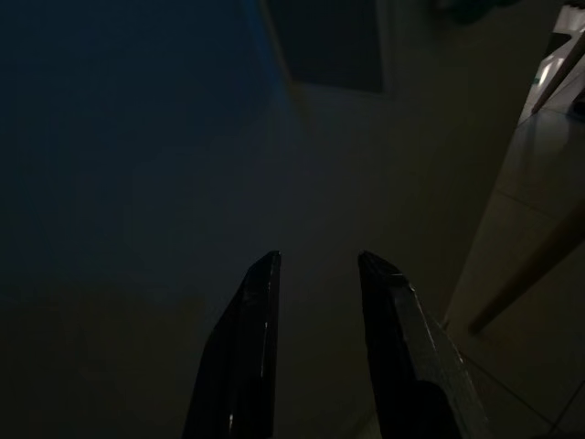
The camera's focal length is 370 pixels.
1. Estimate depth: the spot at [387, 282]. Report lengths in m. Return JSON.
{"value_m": 0.087}
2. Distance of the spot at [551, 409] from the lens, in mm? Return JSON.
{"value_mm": 813}
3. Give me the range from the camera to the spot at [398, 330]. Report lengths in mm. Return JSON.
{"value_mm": 75}
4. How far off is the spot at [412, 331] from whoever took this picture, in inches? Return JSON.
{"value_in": 2.9}
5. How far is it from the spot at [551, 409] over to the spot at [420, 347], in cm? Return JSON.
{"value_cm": 101.0}
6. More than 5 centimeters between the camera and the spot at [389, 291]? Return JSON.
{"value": true}
